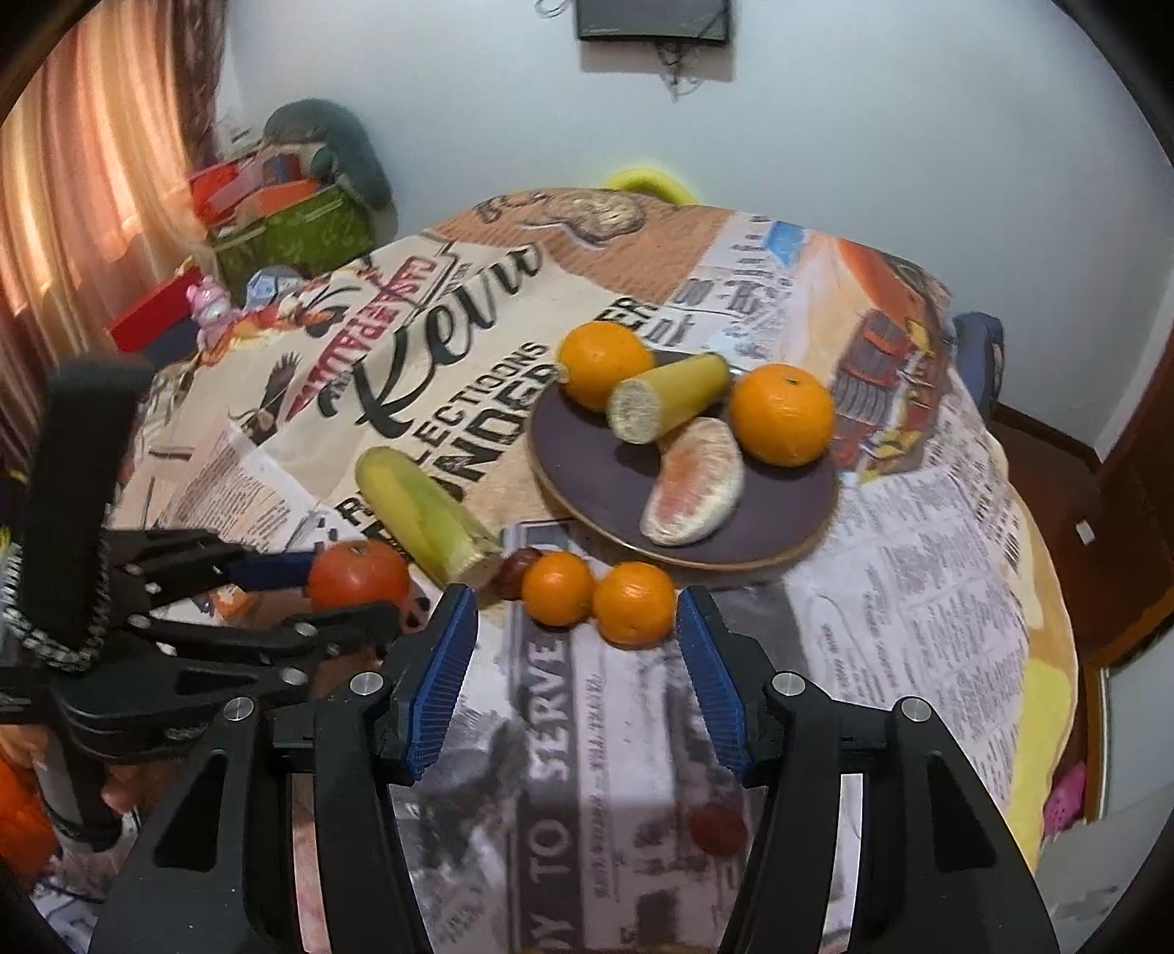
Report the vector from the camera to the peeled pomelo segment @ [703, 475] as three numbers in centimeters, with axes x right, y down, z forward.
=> 6.7, -0.6, 22.9
